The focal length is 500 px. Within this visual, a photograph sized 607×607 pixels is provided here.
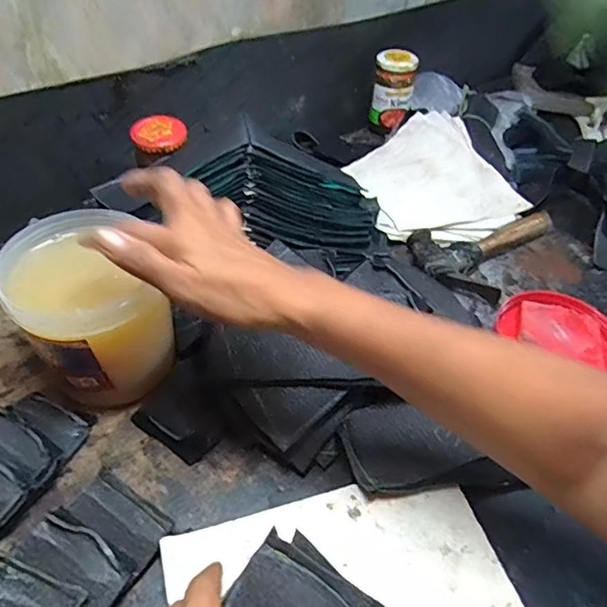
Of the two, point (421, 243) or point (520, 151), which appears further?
point (520, 151)

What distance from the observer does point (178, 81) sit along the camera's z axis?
593mm

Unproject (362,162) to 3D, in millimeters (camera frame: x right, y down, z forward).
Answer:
(82, -195, 694)

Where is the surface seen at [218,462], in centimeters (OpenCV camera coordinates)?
(-7.0, 13.1, 41.2)

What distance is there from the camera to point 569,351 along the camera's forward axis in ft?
1.595

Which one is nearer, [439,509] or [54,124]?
[439,509]

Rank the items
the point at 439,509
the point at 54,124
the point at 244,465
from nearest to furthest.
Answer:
1. the point at 439,509
2. the point at 244,465
3. the point at 54,124

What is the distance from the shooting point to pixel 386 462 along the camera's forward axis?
1.280 ft

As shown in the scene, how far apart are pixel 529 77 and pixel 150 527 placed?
955 millimetres

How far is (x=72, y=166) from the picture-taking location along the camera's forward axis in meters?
0.590

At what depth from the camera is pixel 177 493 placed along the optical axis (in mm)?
392

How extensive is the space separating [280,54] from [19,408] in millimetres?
534

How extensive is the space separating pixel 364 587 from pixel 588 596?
0.537 feet

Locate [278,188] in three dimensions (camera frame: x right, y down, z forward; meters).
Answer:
(-0.025, -0.119, 0.519)

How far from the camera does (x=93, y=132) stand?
57.9 cm

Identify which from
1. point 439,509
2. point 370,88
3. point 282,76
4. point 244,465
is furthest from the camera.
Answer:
point 370,88

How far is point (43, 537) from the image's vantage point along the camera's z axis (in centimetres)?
34.8

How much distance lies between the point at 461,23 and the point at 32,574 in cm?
97.5

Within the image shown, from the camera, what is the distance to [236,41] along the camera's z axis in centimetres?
62.3

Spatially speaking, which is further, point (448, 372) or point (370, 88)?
point (370, 88)

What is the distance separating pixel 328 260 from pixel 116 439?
0.270 m

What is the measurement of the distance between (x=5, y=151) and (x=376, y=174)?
441 millimetres

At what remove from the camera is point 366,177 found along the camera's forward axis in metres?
0.676
